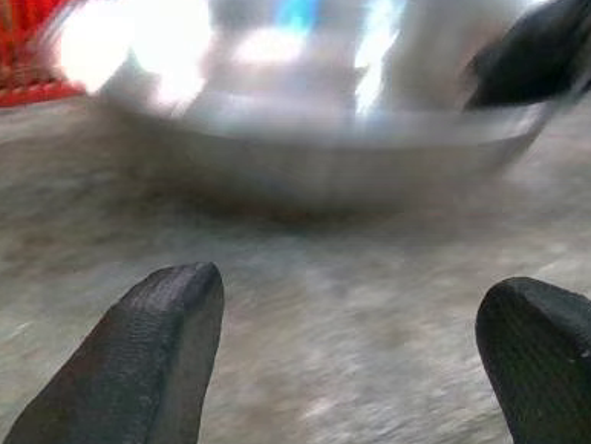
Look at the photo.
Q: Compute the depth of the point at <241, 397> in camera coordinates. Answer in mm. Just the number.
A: 132
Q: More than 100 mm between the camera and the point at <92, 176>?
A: Yep.
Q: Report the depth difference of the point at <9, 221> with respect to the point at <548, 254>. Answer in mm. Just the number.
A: 36
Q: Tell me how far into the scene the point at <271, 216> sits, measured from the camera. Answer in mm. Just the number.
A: 215
